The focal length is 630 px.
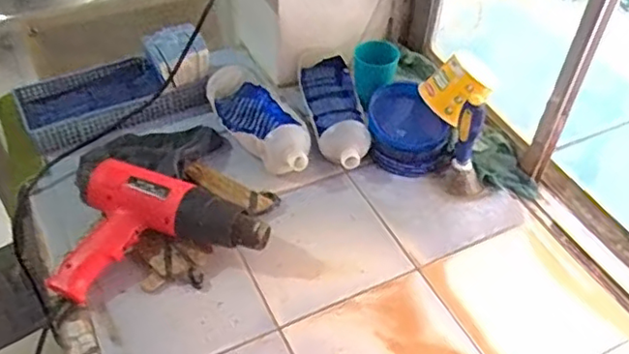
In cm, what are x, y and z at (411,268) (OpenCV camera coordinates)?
(12.7, 12.0, 82.0)

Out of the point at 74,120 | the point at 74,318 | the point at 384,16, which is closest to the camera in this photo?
the point at 74,318

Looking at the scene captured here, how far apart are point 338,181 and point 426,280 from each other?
0.660 ft

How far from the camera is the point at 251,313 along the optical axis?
2.538 ft

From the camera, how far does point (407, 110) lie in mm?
954

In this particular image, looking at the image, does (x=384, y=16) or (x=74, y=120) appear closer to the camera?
(x=74, y=120)

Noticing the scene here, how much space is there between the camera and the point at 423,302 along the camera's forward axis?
783 millimetres

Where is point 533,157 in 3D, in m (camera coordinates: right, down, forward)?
(0.317, -0.029, 0.906)

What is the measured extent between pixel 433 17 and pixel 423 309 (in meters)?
0.510

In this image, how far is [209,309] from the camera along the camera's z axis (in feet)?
2.546

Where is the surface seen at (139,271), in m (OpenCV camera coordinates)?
(-0.220, 0.119, 0.790)

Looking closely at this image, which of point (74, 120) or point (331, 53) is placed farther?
point (331, 53)

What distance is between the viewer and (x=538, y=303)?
0.784 metres

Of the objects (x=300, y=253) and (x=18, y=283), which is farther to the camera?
(x=18, y=283)

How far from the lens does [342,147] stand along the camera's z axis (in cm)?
91.7

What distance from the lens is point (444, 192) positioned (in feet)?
3.011

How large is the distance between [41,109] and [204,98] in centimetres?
26.2

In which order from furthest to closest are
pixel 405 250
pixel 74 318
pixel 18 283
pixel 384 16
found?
pixel 18 283, pixel 384 16, pixel 405 250, pixel 74 318

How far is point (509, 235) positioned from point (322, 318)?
0.284 meters

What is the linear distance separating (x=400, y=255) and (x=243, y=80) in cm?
41.1

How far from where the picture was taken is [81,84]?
1.008 m

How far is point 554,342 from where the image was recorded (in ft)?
2.457

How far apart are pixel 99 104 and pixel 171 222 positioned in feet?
1.009
